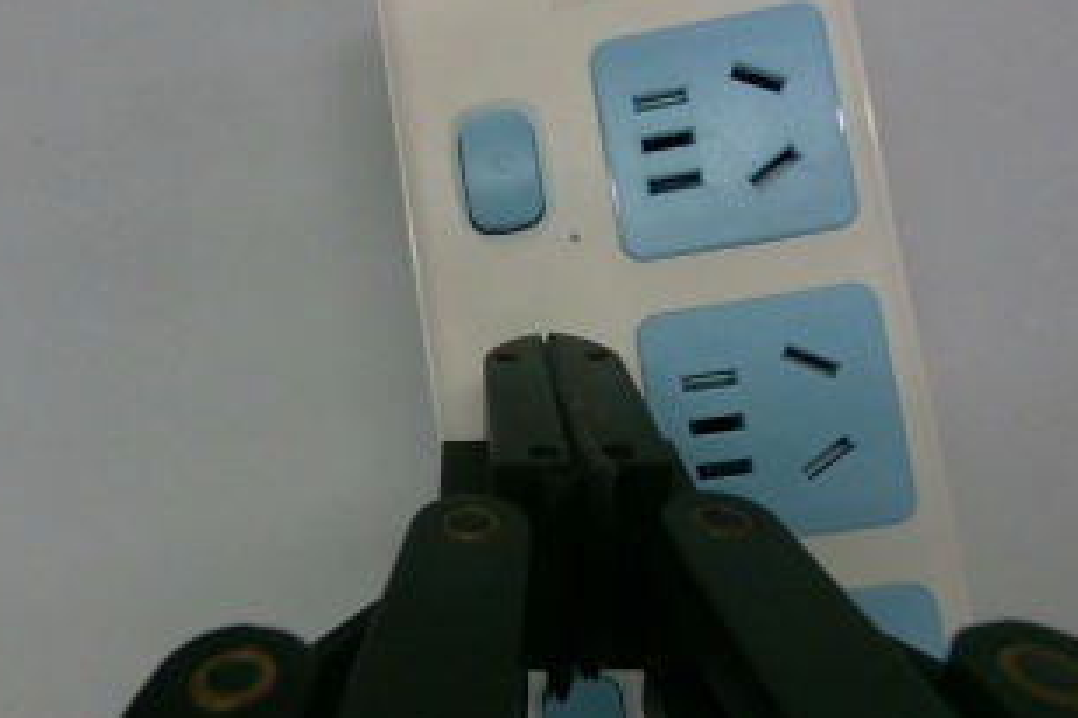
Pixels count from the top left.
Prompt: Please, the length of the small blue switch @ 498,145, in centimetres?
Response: ~1.9 centimetres.

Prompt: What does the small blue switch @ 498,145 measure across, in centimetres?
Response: ~1.2 centimetres.

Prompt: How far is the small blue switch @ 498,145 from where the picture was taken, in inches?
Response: ~4.5 inches.

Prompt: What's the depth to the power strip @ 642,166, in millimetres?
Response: ~112 millimetres.

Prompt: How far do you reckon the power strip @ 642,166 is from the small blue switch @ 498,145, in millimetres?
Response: ~22 millimetres.

